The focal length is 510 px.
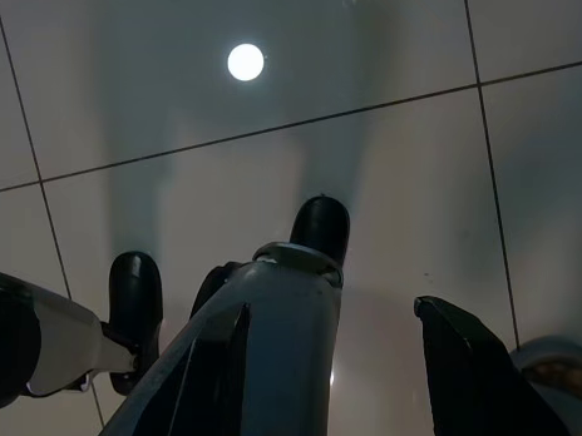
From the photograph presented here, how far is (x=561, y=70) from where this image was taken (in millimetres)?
561

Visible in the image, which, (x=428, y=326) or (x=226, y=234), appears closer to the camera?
(x=428, y=326)

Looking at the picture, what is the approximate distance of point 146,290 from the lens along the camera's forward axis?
2.096 feet

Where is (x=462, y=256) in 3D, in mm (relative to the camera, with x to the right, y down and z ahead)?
(200, 45, 590)

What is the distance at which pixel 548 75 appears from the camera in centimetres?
56.4

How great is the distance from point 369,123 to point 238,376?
1.737 feet

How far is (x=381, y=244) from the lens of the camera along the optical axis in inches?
23.72

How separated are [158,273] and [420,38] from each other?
42.5 centimetres

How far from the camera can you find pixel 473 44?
1.879 ft

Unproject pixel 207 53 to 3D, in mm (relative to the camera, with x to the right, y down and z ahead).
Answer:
(-99, -196, 614)

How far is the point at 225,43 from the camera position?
61.0 centimetres

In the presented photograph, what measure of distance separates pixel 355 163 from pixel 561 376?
0.342m

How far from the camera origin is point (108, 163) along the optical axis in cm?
64.9

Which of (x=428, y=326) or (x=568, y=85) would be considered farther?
(x=568, y=85)

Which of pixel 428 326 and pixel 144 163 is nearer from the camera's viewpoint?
pixel 428 326

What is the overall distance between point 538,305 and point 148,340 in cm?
46.9

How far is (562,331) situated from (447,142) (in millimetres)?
259

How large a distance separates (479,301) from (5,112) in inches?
25.26

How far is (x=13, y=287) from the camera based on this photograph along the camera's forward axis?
1.224ft

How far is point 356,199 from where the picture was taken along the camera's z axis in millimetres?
604

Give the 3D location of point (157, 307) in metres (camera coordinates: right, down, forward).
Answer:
(-0.171, 0.115, 0.647)
